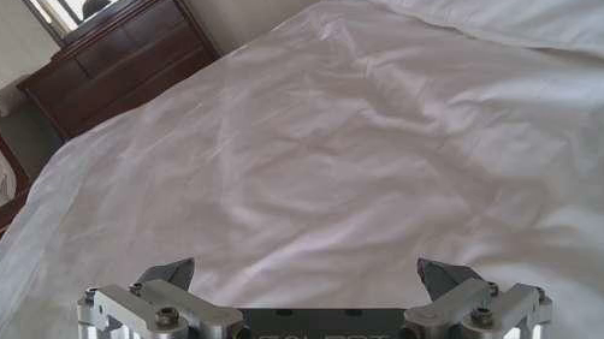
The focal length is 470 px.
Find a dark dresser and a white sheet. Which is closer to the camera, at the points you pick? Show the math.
Dark dresser: at (147, 48), depth ≈ 290.1 cm
White sheet: at (368, 138), depth ≈ 62.6 cm
Compare the depths: 62.6 < 290.1
Closer to the camera: white sheet
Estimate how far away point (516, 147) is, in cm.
45.6
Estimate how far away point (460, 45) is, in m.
0.71
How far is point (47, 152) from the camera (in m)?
3.15
